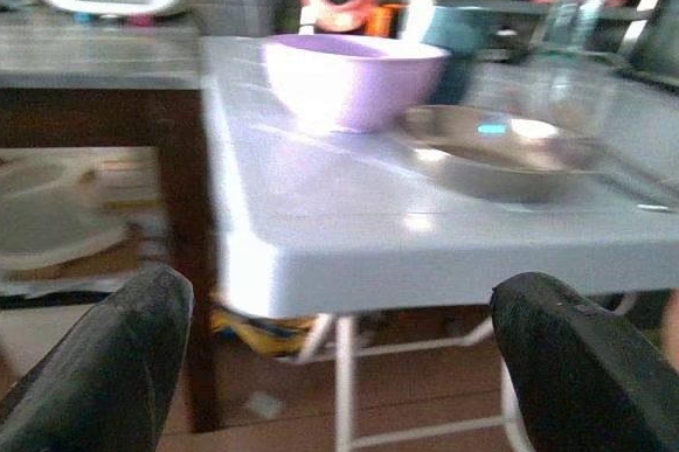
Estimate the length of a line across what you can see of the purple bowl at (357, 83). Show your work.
Real span ≈ 13.5 cm
Edge pixels: (268, 78), (433, 89)
Span in the image = √((433 − 268)² + (89 − 78)²) = 165 px
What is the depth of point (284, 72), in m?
0.376
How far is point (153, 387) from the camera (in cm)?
7.9
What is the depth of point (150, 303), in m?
0.082
